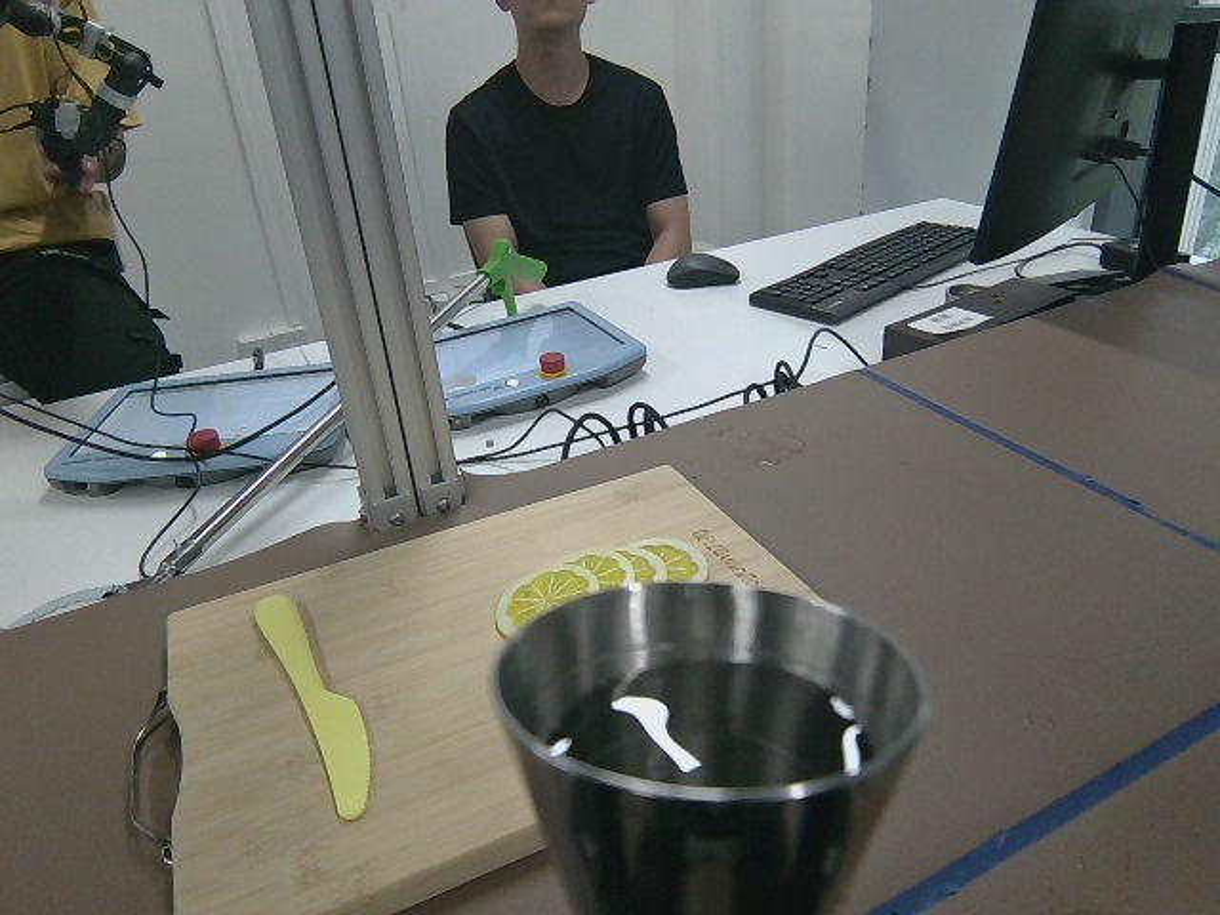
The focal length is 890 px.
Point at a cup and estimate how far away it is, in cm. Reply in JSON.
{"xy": [713, 734], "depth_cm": 12.5}
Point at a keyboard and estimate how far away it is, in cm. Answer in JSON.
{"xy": [887, 265], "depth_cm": 126.7}
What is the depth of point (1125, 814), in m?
0.367
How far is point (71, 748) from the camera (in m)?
0.445
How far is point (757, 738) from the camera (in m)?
0.123
